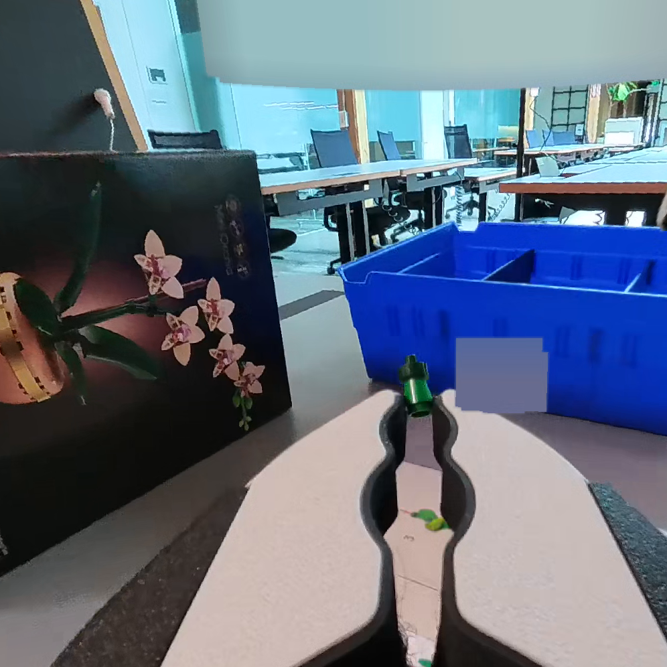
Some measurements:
closer one? the lego set box @ <54, 347> / the blue bin @ <541, 320>
the lego set box
The spot at <136, 440> or the spot at <473, 562>: which one is farther away from the camera?
the spot at <136, 440>
Guess how far the grey table @ <645, 459> is from the lens.
about 31.7cm
When you look at this picture and think about how far things are from the camera, which would you say is nearer, the spot at <584, 506> or the spot at <443, 209>?
the spot at <584, 506>
Is the spot at <63, 140> out past 35cm from the camera? Return a boolean.
true
For this image, determine the depth of the spot at <279, 619>.
about 6.8cm
How far is it from the spot at <63, 140> over to the blue bin @ <541, 320>?
about 34.9cm
